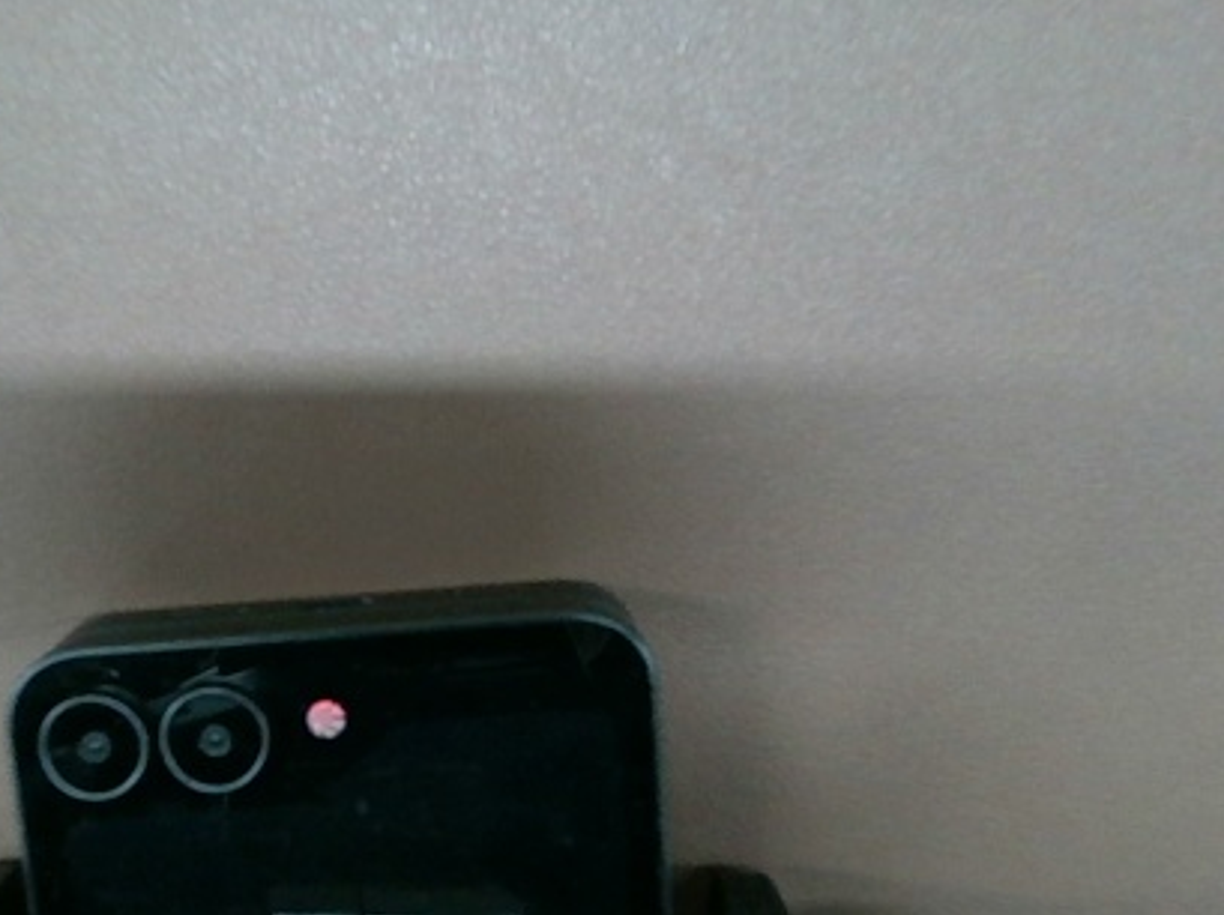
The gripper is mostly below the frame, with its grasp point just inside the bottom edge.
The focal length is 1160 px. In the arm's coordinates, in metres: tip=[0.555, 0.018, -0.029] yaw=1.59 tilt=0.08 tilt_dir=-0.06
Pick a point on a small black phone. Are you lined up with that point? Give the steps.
Small black phone: at (348, 841)
Going straight down, the gripper lands at: (370, 899)
Error right in the picture: about 0.002 m
Error up in the picture: about 0.027 m
Picture right, in the arm's axes = (cos(yaw), sin(yaw)) = (cos(1.59), sin(1.59)) = (-0.019, 1.000)
Picture up, in the arm's axes = (-sin(yaw), cos(yaw)) = (-1.000, -0.019)
Move = error right * picture right + error up * picture up = 0.002 * (-0.019, 1.000) + 0.027 * (-1.000, -0.019) = (-0.027, 0.001) m
Goal = tip + move = (0.555, 0.018) + (-0.027, 0.001) = (0.528, 0.019) m
Distance to move = sqrt((-0.027)^2 + 0.001^2) = 0.027 m
Lined up (within 0.02 m)? 0.027 >= 0.02, so no
